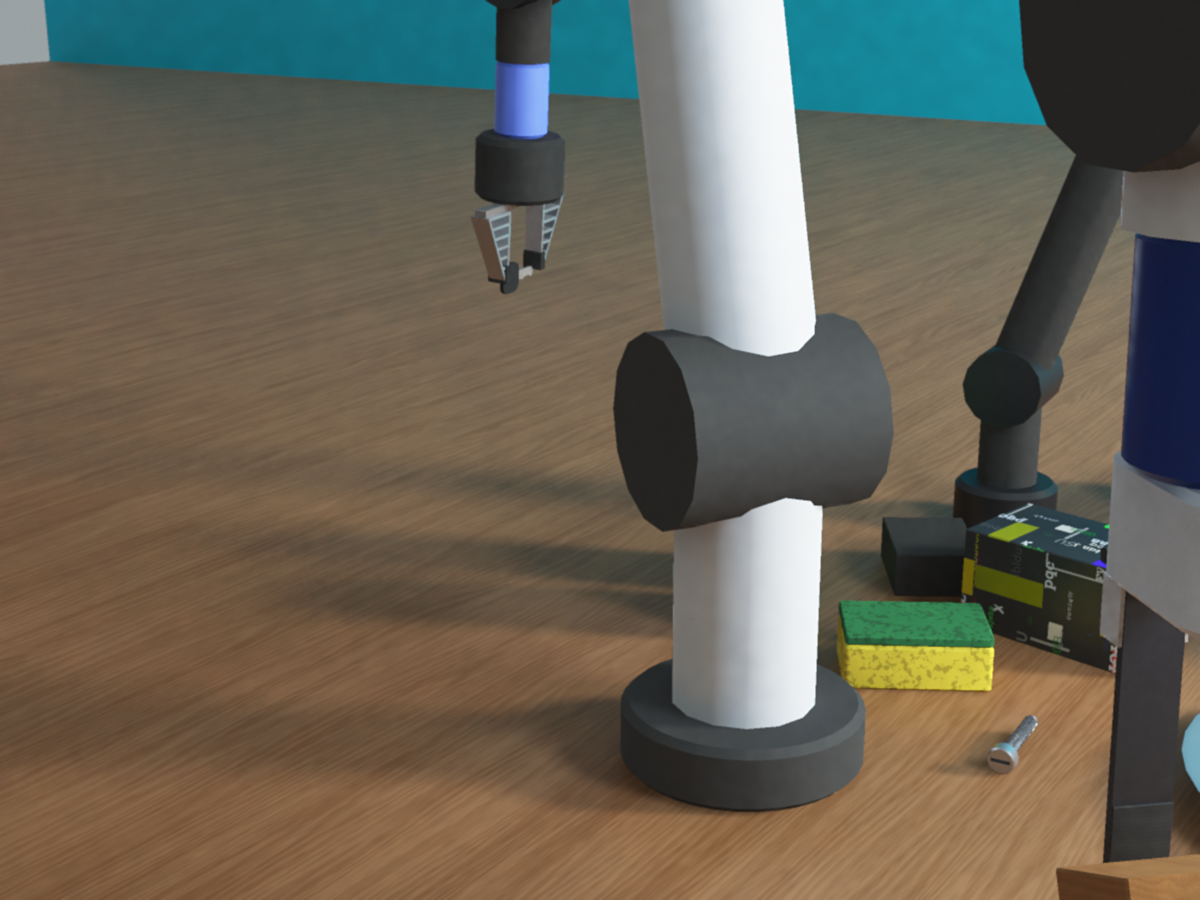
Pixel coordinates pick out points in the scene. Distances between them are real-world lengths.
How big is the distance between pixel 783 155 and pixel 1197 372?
1.133 ft

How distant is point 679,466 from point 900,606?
269 millimetres

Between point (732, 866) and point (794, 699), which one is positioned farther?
point (794, 699)

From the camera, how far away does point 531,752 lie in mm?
924

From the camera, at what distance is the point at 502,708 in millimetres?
976

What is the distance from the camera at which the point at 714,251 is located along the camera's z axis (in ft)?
2.708

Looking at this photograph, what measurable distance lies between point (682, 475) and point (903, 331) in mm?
1108

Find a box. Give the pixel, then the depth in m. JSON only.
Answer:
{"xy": [924, 555], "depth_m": 1.129}

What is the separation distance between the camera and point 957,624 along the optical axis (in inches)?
39.57

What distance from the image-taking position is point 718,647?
864 mm

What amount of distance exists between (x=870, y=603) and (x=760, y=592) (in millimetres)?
203

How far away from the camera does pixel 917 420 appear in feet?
5.057

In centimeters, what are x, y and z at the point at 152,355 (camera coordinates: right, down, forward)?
(-46.5, -9.8, 177.8)

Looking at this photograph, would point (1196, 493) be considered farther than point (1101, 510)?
No

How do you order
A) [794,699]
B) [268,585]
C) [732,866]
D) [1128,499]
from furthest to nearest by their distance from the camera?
[268,585] > [794,699] > [732,866] > [1128,499]

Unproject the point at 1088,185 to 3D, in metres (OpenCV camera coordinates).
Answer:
(0.331, -0.179, 1.160)

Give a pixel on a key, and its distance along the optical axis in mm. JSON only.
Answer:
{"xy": [515, 277], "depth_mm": 1424}

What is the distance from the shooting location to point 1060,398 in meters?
1.612

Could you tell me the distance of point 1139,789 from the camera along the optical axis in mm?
629
